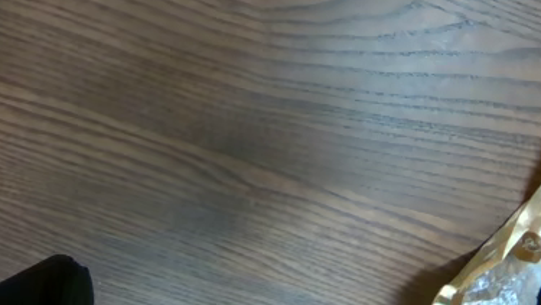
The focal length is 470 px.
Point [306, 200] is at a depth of 28.9cm.
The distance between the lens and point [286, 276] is 29.9cm.
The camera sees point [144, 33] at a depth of 27.4cm.
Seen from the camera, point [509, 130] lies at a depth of 27.5cm.
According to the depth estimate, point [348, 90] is 27.5cm from the camera.
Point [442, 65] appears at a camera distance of 26.9cm.
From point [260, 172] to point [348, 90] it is 7.2cm.
